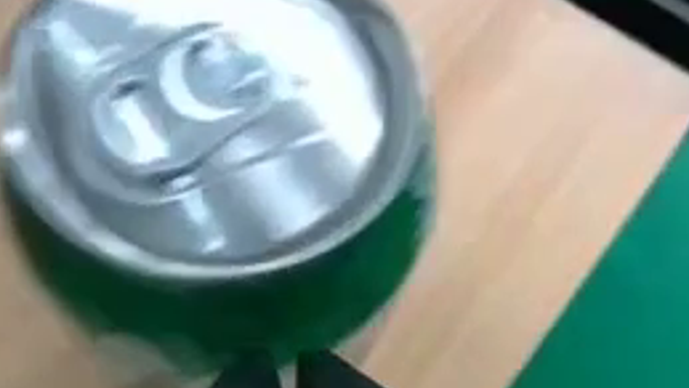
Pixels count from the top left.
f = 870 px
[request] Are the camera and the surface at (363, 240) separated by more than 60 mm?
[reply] Yes
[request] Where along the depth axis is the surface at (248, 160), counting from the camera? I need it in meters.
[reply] 0.118 m
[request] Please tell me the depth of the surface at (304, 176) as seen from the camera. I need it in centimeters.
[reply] 11.9 cm
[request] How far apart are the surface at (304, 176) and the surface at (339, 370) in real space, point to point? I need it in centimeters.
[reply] 3.1 cm
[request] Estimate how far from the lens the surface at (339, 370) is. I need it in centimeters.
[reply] 9.8 cm
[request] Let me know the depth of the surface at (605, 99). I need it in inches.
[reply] 10.6 in
